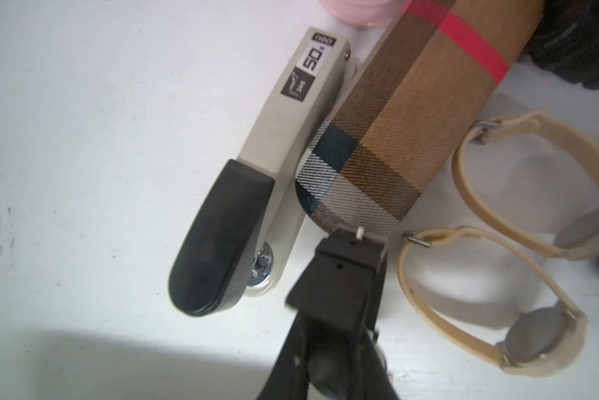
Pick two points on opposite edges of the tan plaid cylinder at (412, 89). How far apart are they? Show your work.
True size ≈ 5.7 cm
Edge pixels: (368, 58), (468, 128)
Apparent size = √((468 - 368)² + (128 - 58)²) = 122 px
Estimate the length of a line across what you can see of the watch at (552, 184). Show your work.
True size ≈ 5.7 cm
Edge pixels: (516, 241), (584, 134)
Apparent size = √((584 - 516)² + (241 - 134)²) = 127 px
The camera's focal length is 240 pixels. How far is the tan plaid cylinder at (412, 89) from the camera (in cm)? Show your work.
Distance from the camera = focal length × true size / apparent size = 240 × 5.7 / 122 = 11.2 cm
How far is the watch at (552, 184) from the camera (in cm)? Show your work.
Distance from the camera = focal length × true size / apparent size = 240 × 5.7 / 127 = 10.8 cm
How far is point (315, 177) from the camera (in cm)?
11.9
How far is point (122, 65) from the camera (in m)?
0.199
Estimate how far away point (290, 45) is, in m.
0.168
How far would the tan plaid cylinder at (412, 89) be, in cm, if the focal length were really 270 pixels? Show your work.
Distance from the camera = focal length × true size / apparent size = 270 × 5.7 / 122 = 12.6 cm
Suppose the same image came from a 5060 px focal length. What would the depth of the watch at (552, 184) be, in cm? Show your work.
Distance from the camera = focal length × true size / apparent size = 5060 × 5.7 / 127 = 227.1 cm
